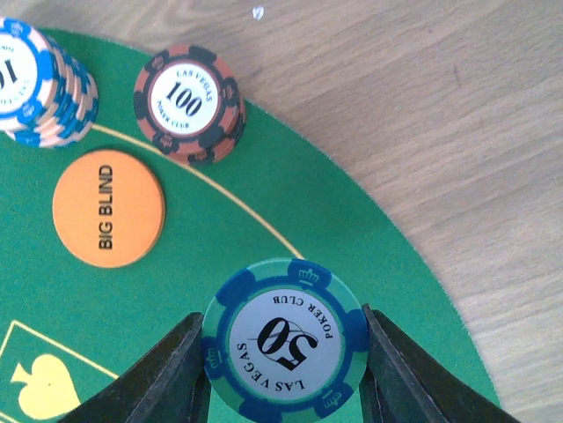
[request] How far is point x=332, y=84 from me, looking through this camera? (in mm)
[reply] 136 mm, roughly.
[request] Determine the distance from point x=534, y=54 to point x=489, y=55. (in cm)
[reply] Approximately 1.6 cm.
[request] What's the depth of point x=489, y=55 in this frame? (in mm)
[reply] Roughly 130 mm from the viewpoint.
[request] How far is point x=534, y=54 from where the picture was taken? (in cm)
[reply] Point x=534, y=54 sits about 12.8 cm away.
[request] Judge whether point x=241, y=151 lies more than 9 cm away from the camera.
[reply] yes
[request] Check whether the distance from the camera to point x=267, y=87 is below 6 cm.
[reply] no
